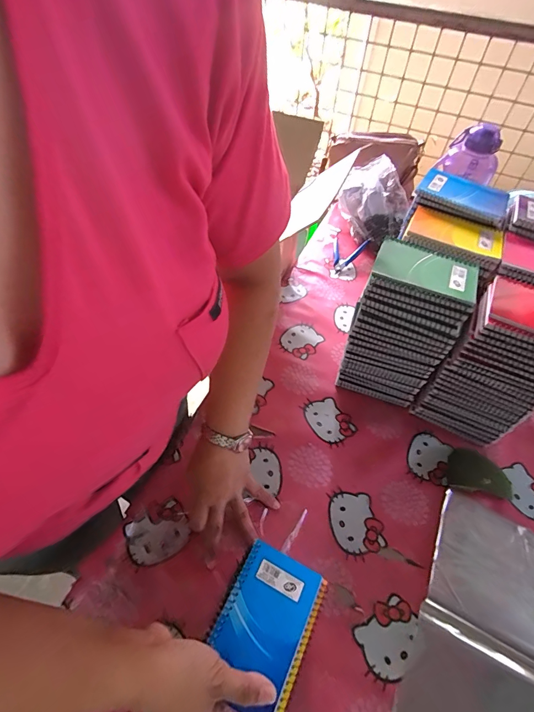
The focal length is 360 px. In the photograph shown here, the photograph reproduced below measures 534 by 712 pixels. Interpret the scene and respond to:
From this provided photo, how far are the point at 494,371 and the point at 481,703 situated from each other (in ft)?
1.250

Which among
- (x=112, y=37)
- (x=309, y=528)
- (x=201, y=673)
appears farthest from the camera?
(x=309, y=528)

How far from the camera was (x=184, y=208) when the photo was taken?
0.702 feet

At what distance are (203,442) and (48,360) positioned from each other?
30.9cm

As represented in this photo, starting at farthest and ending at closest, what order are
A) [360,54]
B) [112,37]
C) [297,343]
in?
[360,54]
[297,343]
[112,37]

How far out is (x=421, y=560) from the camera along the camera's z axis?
481 millimetres

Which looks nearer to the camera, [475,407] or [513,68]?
[475,407]

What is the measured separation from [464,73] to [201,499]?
1.072m

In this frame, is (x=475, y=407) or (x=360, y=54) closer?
(x=475, y=407)

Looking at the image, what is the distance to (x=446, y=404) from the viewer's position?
1.833 ft

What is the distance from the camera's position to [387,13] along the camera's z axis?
759mm

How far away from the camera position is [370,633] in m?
0.435

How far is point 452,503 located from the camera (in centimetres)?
53.3

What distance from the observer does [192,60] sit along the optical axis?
0.178 meters

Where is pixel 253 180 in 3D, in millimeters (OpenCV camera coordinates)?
(-10, -136, 273)

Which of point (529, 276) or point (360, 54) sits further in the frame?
point (360, 54)

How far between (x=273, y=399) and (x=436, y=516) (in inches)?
11.81

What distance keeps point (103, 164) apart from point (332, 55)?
1021 millimetres

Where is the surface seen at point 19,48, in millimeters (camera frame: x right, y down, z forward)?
(-93, -116, 134)

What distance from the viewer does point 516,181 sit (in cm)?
92.4

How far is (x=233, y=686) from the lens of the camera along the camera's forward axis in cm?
32.4

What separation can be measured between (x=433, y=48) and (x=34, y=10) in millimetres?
1007

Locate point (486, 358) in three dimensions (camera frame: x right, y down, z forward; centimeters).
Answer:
(28.7, 0.4, 45.7)
